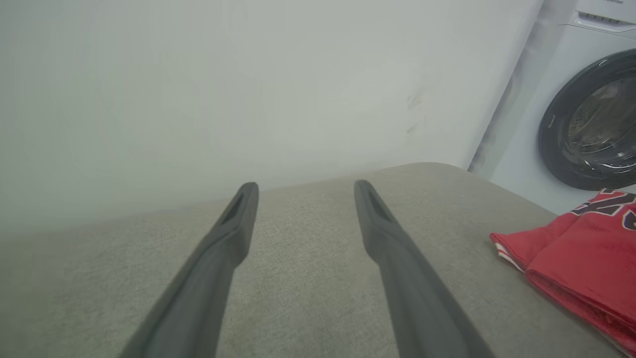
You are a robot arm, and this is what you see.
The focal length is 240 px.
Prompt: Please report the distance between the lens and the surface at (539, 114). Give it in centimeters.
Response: 78.8

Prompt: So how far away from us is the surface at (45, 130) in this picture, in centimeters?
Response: 32.5

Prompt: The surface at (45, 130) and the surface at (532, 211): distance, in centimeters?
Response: 76.8

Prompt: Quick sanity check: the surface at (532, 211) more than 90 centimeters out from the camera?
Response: no

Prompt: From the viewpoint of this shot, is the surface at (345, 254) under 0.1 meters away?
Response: no

